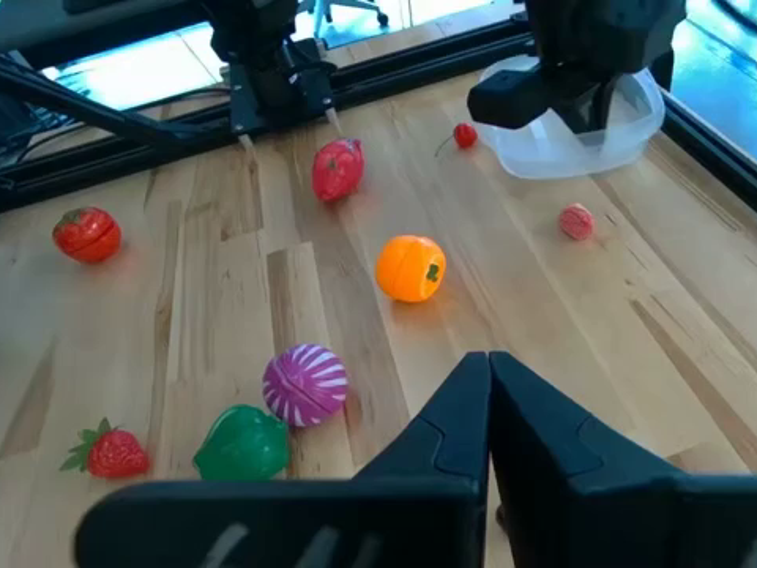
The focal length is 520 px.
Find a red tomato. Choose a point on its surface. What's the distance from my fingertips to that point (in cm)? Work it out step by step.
Where the fingertips would meet: pixel (496, 376), depth ≈ 10.9 cm
Red tomato: pixel (84, 234), depth ≈ 48.0 cm
Forward = object depth − fingertip depth = 48.0 − 10.9 = 37.1 cm
Right of the fingertips ≈ -35.2 cm
Down from the fingertips ≈ -7.0 cm
Total distance = √(forward² + right² + down²) = √(37.1² + (-35.2)² + (-7.0)²) = 51.6 cm
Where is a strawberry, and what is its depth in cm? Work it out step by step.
Location: (109, 455)
Edge pixels: (81, 443), (148, 457)
Size in pixels = √((148 − 81)² + (457 − 443)²) = 68 px
True size ≈ 4.5 cm
Depth = focal length × true size ÷ size in pixels = 520 × 4.5 ÷ 68 = 34.4 cm
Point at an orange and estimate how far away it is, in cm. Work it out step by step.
Location: (410, 261)
Edge pixels: (377, 262), (444, 275)
Size in pixels = √((444 − 377)² + (275 − 262)²) = 68 px
True size ≈ 5.3 cm
Depth = focal length × true size ÷ size in pixels = 520 × 5.3 ÷ 68 = 40.5 cm
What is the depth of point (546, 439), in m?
0.068
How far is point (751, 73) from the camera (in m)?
2.140
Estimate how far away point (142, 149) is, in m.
0.608
